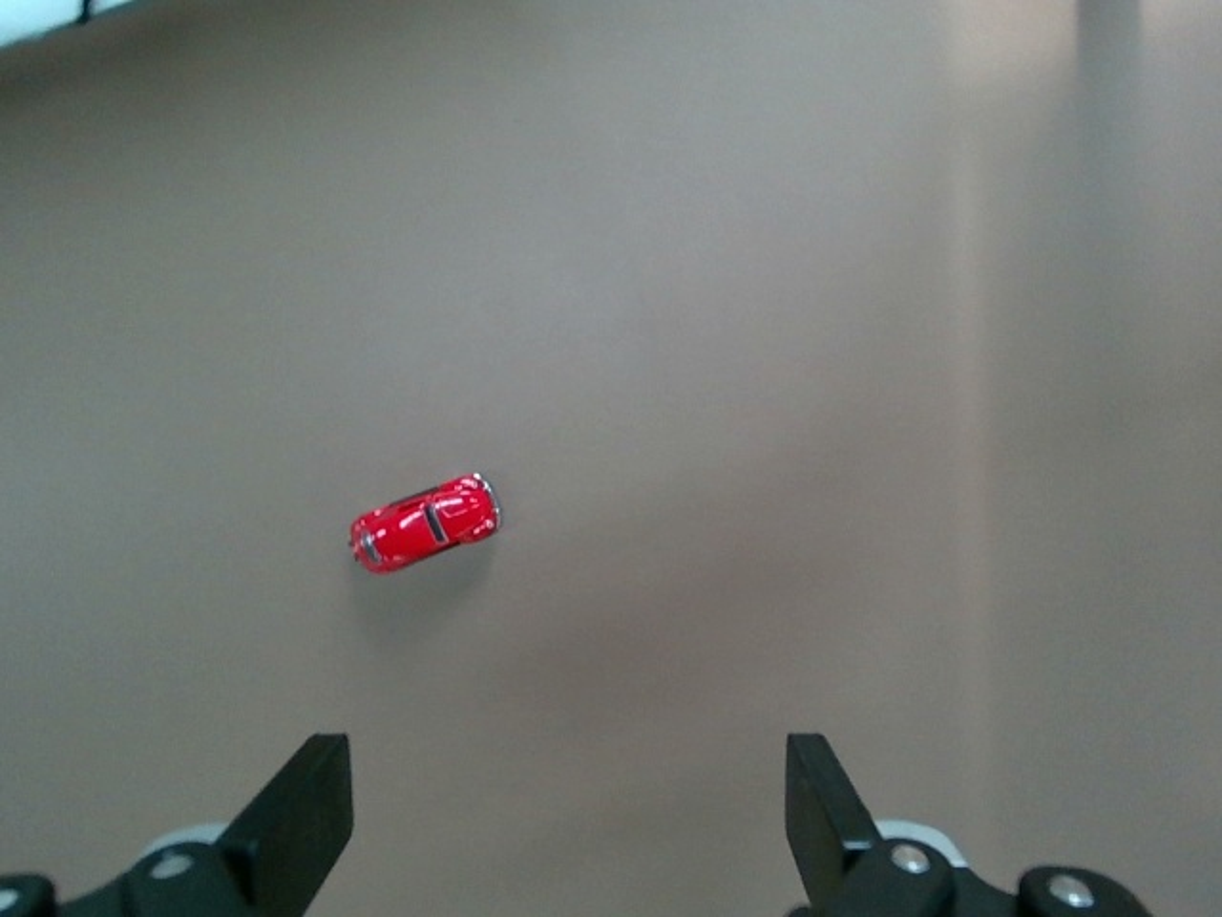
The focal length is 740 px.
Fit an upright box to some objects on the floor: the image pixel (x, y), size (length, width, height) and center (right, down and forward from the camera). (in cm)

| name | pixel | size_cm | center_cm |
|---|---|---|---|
| red toy car | [405, 532] | [10.6, 4.6, 3.3] | [-13.4, 4.7, 53.6] |

